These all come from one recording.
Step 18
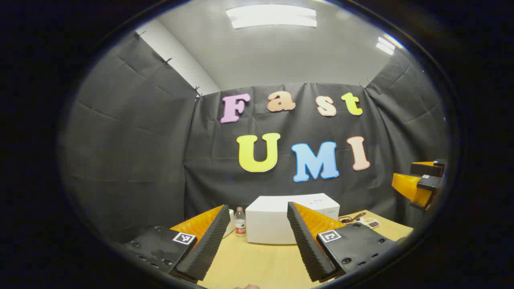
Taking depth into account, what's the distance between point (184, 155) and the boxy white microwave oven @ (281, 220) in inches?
38.8 inches
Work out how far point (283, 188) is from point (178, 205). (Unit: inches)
34.2 inches
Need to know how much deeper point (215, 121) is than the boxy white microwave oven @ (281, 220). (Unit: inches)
27.6 inches
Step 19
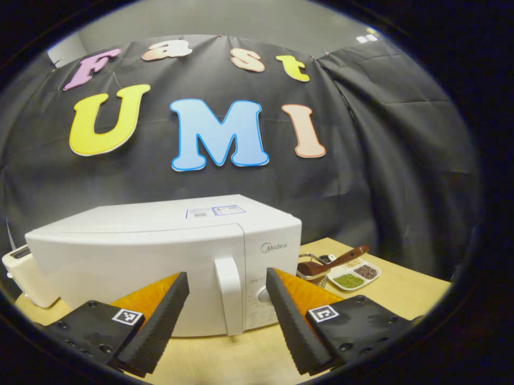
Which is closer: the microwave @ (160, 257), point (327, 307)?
Point (327, 307)
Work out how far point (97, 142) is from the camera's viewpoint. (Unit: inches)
14.5 inches
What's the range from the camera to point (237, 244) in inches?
6.8 inches
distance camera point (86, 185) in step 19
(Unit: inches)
14.1 inches
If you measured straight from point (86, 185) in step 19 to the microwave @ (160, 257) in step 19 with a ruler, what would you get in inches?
20.4 inches
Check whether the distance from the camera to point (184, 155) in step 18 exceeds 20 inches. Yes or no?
Yes
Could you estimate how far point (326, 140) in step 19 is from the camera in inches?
31.0 inches
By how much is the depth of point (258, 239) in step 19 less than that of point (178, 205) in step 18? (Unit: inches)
24.7 inches
